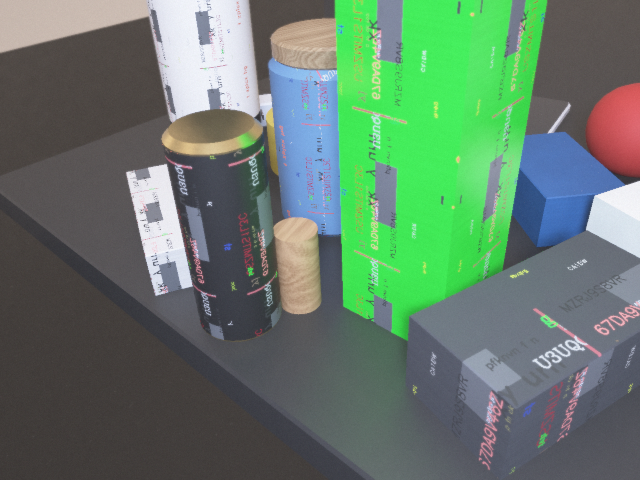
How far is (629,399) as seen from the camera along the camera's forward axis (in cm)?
31.4

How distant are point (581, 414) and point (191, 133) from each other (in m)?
0.24

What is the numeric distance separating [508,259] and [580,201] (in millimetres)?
64

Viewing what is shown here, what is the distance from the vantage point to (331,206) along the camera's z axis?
43.2 centimetres

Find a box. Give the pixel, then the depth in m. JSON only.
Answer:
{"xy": [557, 188], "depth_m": 0.417}

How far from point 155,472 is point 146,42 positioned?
12.291 feet

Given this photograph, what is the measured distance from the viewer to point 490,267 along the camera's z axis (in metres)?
0.36

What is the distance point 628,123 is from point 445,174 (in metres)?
0.27

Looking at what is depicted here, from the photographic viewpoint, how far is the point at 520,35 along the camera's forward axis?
0.899ft

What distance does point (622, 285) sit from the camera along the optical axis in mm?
310

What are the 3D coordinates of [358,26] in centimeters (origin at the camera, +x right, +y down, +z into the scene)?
(1.8, -10.0, 27.5)

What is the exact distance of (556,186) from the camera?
420 millimetres

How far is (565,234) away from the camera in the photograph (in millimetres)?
427

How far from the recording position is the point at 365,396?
0.32 metres

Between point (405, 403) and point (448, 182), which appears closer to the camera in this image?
point (448, 182)

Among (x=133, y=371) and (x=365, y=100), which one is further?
(x=133, y=371)

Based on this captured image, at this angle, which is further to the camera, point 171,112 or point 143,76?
point 143,76

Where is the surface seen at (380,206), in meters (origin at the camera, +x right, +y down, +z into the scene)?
(0.033, -0.018, 0.320)
